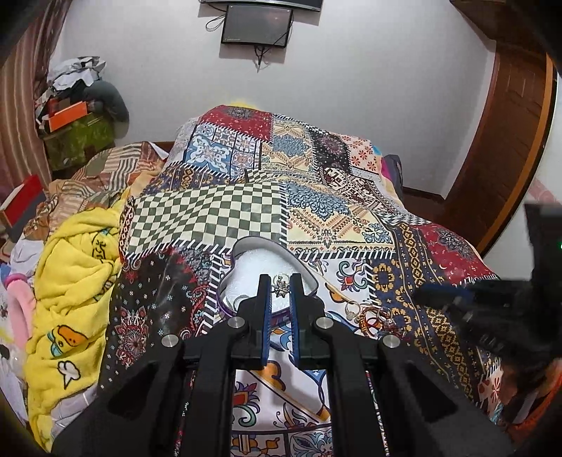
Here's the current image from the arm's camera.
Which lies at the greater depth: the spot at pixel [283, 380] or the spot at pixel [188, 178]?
I think the spot at pixel [188, 178].
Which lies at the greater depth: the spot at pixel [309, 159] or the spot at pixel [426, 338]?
I think the spot at pixel [309, 159].
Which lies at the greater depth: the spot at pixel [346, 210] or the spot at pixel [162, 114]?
I think the spot at pixel [162, 114].
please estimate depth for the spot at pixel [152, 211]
That's 30.7cm.
